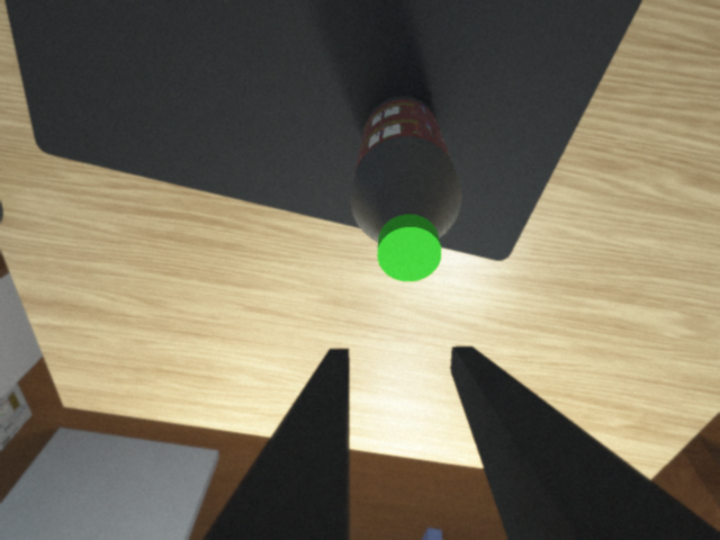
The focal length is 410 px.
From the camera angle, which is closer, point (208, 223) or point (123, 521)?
point (208, 223)

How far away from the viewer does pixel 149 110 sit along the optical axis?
36.1 cm

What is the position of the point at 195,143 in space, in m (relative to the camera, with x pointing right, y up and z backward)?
(-0.152, 0.116, -0.375)

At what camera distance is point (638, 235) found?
15.69 inches

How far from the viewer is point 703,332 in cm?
45.8

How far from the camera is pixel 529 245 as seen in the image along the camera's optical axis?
412 mm

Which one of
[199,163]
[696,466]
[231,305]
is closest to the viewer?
[199,163]

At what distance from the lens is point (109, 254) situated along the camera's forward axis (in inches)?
17.79

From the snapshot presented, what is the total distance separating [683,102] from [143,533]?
2472 millimetres

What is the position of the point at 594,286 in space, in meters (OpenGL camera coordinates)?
(0.250, -0.017, -0.434)

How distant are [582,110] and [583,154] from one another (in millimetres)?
39

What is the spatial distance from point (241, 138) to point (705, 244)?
1.500ft

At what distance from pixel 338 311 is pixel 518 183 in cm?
23.5

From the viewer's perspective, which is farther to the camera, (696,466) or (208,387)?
(696,466)

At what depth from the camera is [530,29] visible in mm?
310

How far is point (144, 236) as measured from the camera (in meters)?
0.436

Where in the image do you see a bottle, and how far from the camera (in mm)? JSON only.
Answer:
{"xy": [405, 188], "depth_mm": 208}

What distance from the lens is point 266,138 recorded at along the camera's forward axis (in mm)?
368
